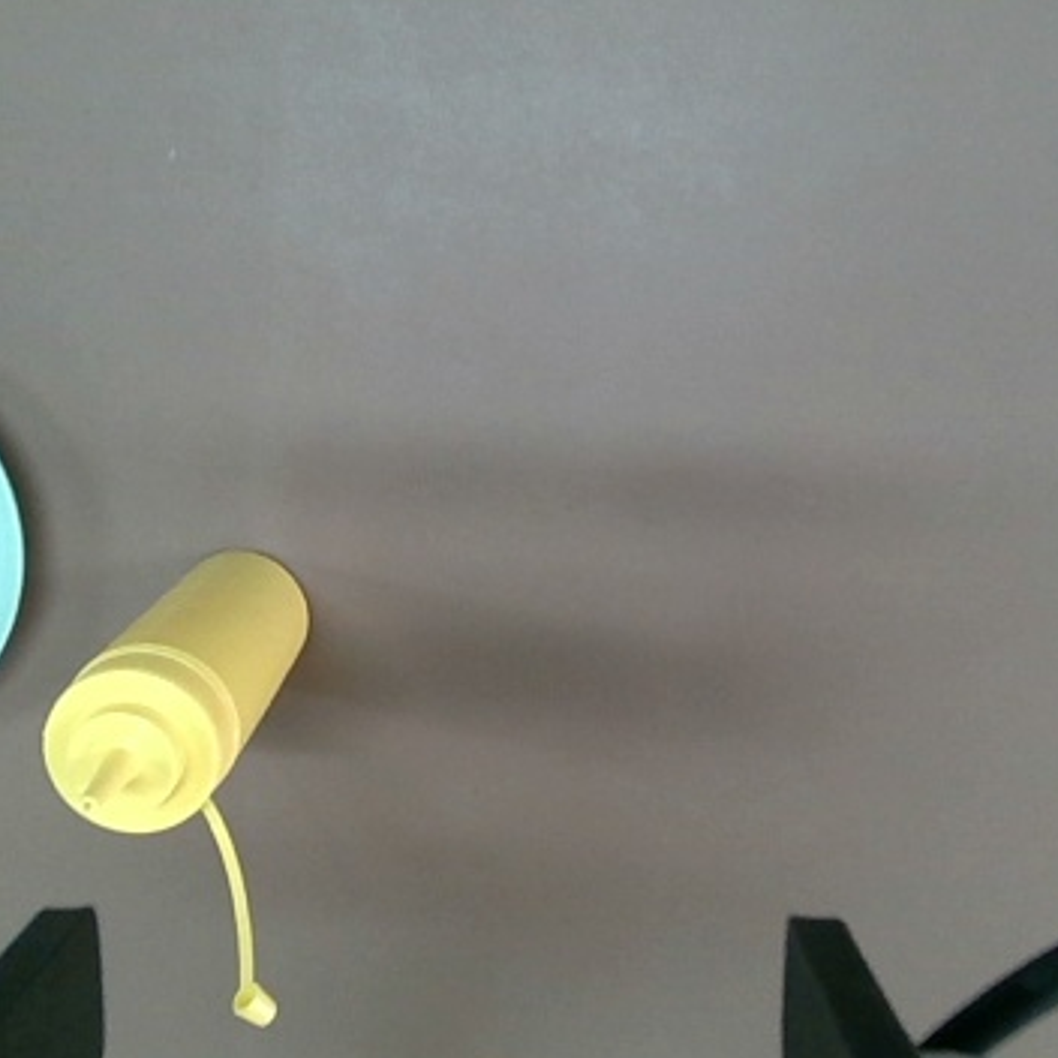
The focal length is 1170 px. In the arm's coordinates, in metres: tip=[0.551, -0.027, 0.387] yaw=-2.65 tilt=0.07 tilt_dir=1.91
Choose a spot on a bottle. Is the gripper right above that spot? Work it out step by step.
Bottle: at (175, 686)
Spot straight below the gripper: (508, 490)
Offset right in the image ≈ -0.111 m
Offset up in the image ≈ -0.040 m
Image right, in the arm's axes = (cos(yaw), sin(yaw)) = (cos(-2.65), sin(-2.65)) = (-0.882, -0.472)
Image up, in the arm's axes = (-sin(yaw), cos(yaw)) = (0.472, -0.882)
Move = offset right · image right + offset up · image up = -0.111 · (-0.882, -0.472) + (-0.040) · (0.472, -0.882) = (0.079, 0.088) m
New position = tip + move = (0.551, -0.027) + (0.079, 0.088) = (0.630, 0.061) m
Length of the move = √(0.079² + 0.088²) = 0.118 m
Lined up (within 0.02 m)? 0.118 ≥ 0.02, so no
